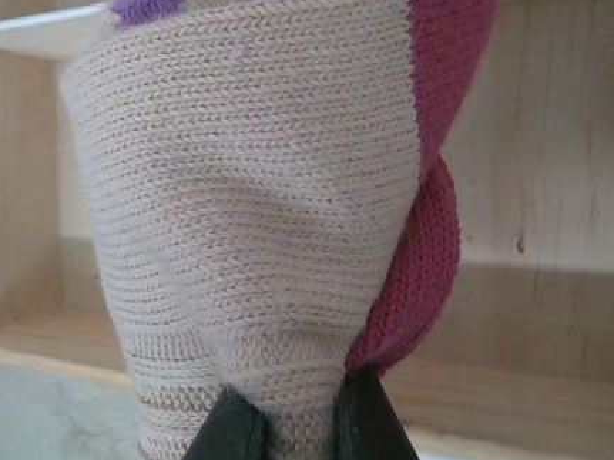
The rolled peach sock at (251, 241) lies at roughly 2.9in from the camera.
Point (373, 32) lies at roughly 2.8in from the camera.
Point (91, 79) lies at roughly 3.0in from the camera.
